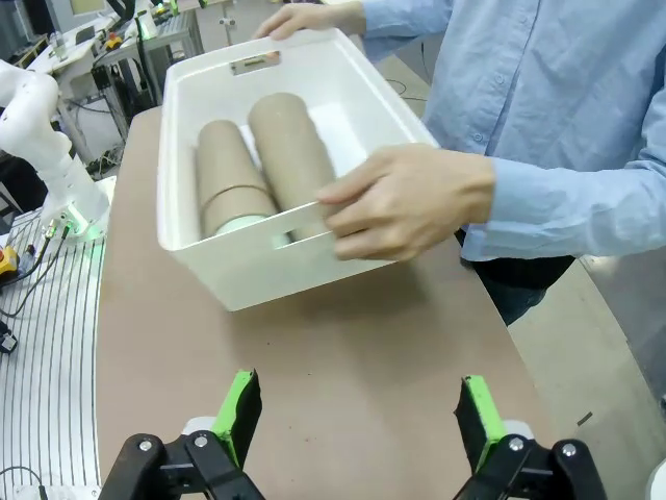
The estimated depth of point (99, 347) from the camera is 21.4 in.
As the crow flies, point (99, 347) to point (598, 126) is 30.6 in.
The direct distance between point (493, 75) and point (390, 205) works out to 11.3 in.
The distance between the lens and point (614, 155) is 13.3 in.
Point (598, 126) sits 13.0 in from the camera.
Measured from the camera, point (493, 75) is 15.9 in away.
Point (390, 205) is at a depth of 10.4 in.
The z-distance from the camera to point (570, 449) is 2.9 in.
